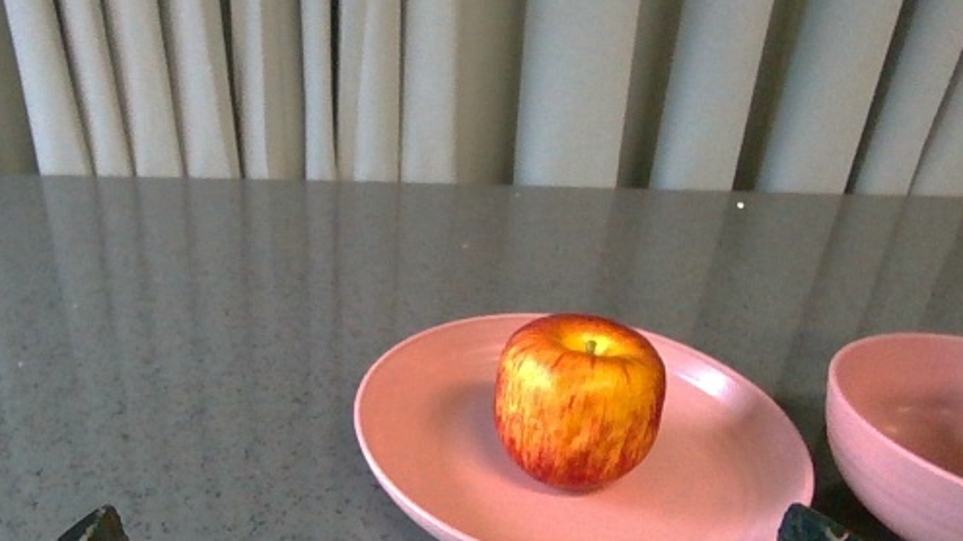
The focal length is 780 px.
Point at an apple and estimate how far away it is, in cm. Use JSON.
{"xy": [578, 376], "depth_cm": 30.0}
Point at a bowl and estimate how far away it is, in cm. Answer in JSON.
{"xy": [907, 411], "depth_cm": 35.9}
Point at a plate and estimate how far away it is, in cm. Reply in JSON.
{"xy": [691, 518], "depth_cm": 31.9}
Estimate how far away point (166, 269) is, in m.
0.55
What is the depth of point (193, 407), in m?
0.39
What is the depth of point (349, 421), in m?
0.38
